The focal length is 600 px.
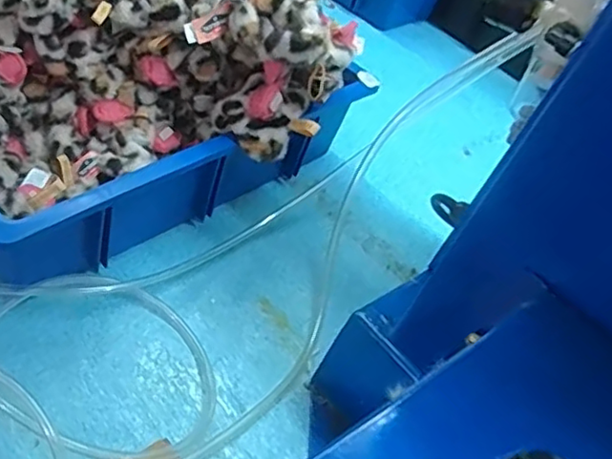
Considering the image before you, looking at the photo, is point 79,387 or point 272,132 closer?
point 79,387

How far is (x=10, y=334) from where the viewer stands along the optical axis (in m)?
0.47

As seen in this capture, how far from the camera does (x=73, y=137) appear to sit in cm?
55.2

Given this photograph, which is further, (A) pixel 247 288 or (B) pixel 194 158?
(A) pixel 247 288

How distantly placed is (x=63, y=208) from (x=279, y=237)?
25.4 cm

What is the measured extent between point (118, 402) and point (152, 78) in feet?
0.94

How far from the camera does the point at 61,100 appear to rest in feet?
1.82

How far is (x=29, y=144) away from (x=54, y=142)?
0.105 feet

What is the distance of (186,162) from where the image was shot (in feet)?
1.68

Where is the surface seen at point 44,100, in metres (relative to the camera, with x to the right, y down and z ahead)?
(-0.257, -0.127, 0.551)

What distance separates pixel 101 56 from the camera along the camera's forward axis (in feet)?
1.79

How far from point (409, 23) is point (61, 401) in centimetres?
83.0

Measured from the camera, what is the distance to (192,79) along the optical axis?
566 mm

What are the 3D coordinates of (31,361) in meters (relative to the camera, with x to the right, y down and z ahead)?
(-0.222, 0.109, 0.463)

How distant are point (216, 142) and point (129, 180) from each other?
0.10 m

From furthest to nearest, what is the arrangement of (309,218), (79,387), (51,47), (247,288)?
(309,218) > (247,288) > (51,47) > (79,387)

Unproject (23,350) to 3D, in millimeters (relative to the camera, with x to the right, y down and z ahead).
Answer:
(-231, 102, 466)

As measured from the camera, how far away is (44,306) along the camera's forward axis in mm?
494

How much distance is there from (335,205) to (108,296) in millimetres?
273

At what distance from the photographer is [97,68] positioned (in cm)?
54.0

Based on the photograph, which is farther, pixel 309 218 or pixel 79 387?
pixel 309 218

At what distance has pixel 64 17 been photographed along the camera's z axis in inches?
19.19

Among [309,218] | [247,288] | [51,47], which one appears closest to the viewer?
[51,47]
